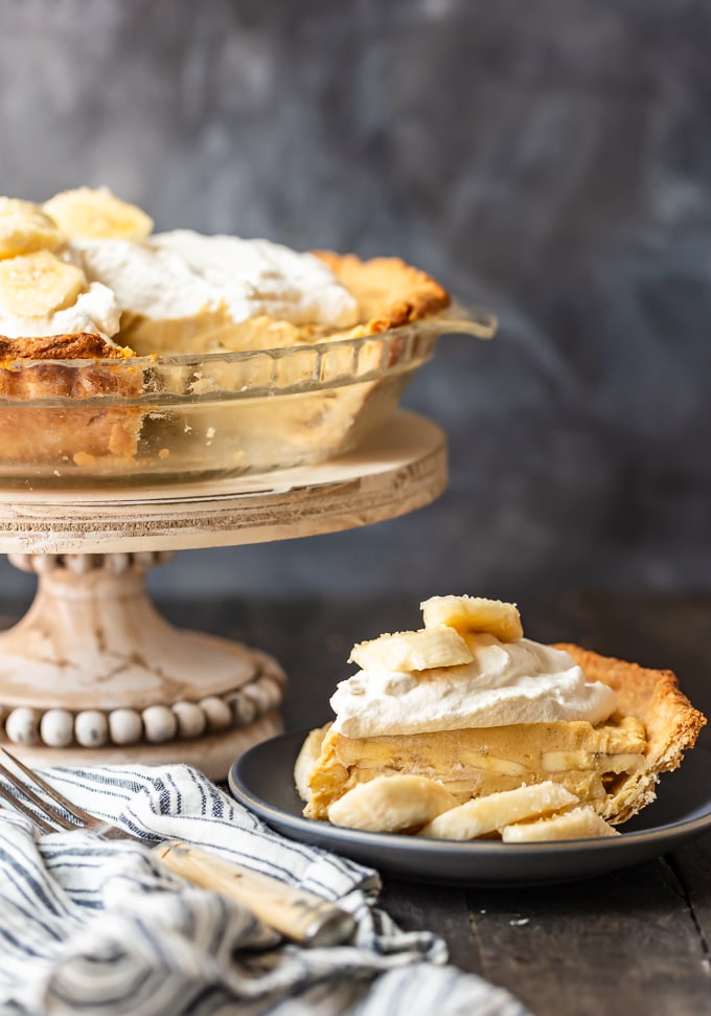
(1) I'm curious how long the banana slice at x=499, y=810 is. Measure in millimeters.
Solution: About 49 millimeters.
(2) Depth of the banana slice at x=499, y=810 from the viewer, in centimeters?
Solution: About 69.0 centimeters.
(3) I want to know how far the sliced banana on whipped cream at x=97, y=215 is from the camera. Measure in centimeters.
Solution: About 86.1 centimeters.
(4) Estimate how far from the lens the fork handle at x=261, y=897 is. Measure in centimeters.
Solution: About 66.0 centimeters.
